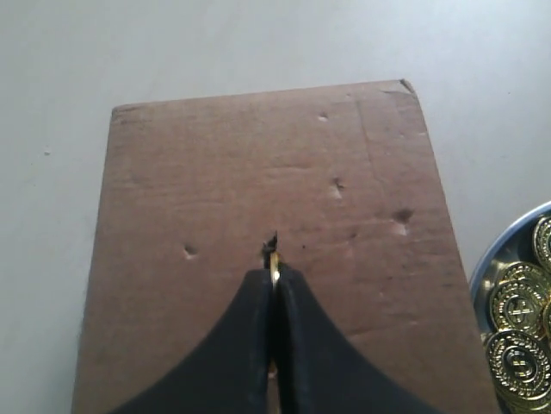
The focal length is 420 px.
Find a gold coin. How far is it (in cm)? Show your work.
Location: (517, 304)
Endpoints: (490, 306), (543, 309)
Apparent size = sqrt((543 - 490)^2 + (309 - 306)^2) = 53 px
Physical size ≈ 2.7 cm
Distance from the camera = focal length * physical size / apparent size = 420 * 2.7 / 53 = 21.4 cm
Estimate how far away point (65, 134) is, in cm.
31.0
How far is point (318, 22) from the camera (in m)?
0.338
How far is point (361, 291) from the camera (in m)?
0.142
